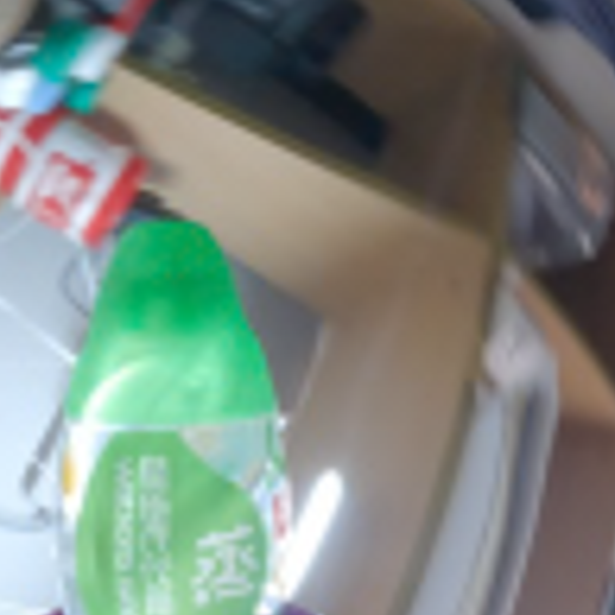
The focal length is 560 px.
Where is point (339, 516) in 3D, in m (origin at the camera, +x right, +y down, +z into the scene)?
(0.030, 0.162, 0.418)

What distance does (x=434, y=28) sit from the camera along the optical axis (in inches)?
26.02

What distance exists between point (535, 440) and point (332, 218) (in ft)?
0.919

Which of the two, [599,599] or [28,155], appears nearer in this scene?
[28,155]

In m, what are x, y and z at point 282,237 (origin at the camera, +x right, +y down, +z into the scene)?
(-0.024, -0.071, 0.559)

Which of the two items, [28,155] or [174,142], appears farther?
[174,142]

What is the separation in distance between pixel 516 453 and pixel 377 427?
159 millimetres

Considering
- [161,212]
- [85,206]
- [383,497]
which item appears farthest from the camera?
[161,212]

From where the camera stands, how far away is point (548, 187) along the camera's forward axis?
1.883 feet

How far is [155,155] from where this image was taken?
0.510 metres

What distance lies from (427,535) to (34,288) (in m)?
0.484

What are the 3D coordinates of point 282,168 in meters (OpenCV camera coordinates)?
(-0.018, -0.123, 0.479)

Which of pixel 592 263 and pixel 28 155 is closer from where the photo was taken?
pixel 28 155

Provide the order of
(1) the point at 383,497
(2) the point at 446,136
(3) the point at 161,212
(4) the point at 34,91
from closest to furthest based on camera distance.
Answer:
(4) the point at 34,91 → (1) the point at 383,497 → (3) the point at 161,212 → (2) the point at 446,136

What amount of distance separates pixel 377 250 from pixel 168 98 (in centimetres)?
23.5

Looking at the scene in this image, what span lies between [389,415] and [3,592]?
444 millimetres

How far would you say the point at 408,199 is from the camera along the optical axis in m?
0.470

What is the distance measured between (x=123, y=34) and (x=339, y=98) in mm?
472

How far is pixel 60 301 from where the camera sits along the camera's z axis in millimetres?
586

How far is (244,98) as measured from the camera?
752 mm

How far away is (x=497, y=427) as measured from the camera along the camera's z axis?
0.346 metres

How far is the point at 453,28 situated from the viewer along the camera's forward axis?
0.652 metres

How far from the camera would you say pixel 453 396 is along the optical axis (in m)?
0.401
